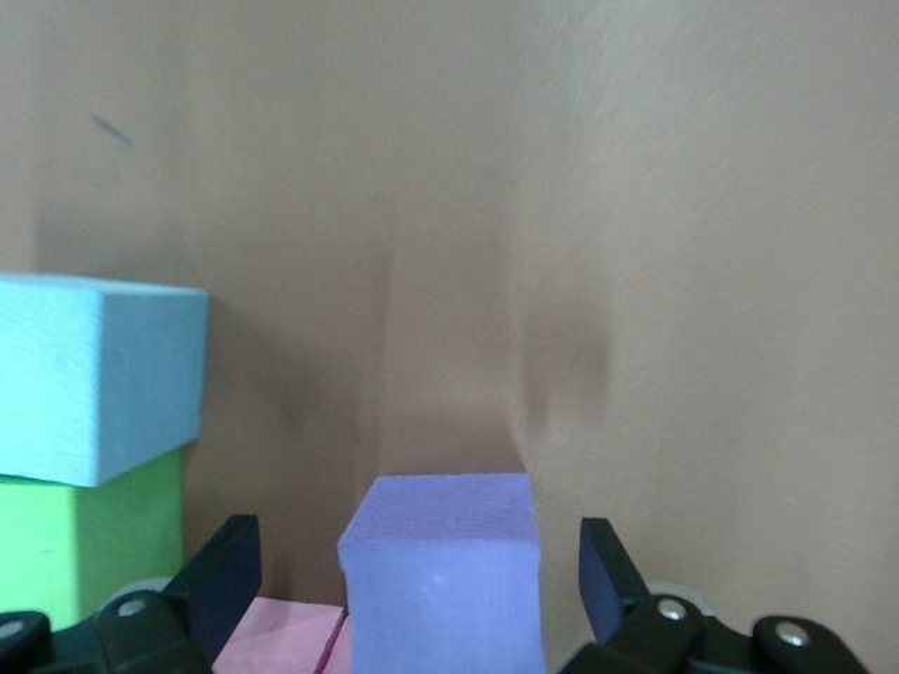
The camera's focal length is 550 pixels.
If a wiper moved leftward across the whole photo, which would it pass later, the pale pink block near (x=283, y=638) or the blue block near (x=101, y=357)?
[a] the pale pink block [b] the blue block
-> [b] the blue block
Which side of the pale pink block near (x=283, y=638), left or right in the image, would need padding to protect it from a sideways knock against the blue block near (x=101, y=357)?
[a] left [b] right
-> [a] left
